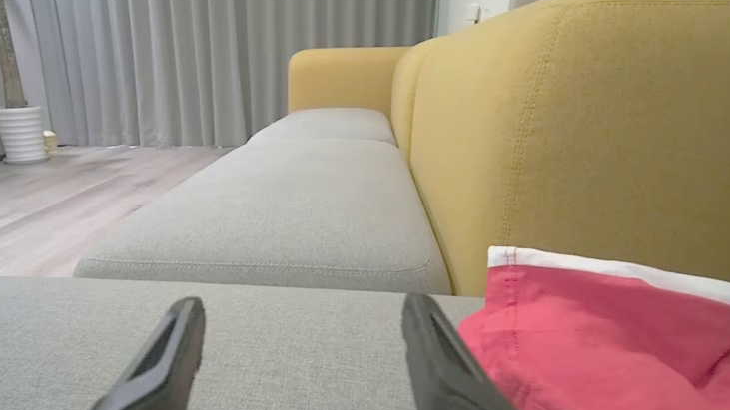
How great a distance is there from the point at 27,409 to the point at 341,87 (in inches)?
108.77

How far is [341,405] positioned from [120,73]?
412.7 centimetres

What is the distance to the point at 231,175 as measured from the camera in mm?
1044

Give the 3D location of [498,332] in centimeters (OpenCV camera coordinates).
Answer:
(7.5, 7.2, 28.3)

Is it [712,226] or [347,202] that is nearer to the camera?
[712,226]

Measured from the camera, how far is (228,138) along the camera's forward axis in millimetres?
3898

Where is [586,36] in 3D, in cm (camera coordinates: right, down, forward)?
(22.2, -16.8, 55.6)

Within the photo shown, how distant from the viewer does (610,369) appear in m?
0.237

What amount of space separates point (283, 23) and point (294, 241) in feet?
10.972

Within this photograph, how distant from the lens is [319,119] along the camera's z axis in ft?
7.682

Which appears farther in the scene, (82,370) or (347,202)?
(347,202)

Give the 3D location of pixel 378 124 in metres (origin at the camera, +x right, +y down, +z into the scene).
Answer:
(0.053, -0.345, 2.228)

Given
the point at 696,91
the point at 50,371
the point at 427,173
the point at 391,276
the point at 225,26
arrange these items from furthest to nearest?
the point at 225,26 → the point at 427,173 → the point at 391,276 → the point at 696,91 → the point at 50,371

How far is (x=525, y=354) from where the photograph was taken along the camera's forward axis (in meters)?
0.260

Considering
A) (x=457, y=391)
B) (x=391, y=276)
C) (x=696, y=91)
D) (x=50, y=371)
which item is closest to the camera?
(x=457, y=391)

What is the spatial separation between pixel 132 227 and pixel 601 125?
651 millimetres

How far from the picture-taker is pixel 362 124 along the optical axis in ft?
7.122

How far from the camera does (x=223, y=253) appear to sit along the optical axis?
2.214 ft

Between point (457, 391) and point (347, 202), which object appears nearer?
point (457, 391)

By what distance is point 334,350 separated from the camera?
0.365 m

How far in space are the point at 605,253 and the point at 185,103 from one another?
148.02 inches

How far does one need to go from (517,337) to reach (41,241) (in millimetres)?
1901

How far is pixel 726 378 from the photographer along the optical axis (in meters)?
0.254
